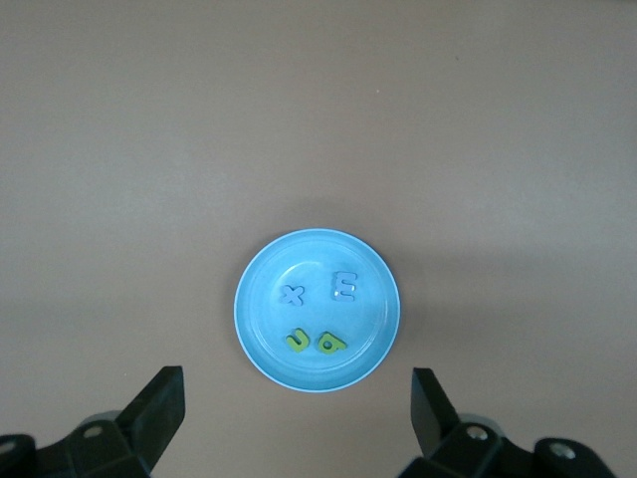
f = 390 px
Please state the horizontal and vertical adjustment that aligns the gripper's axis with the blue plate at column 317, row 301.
0.004 meters right, 0.039 meters down
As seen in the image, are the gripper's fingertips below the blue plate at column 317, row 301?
yes
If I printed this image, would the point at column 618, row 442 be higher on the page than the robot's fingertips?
no
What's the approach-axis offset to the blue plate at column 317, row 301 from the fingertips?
roughly 0.319 meters
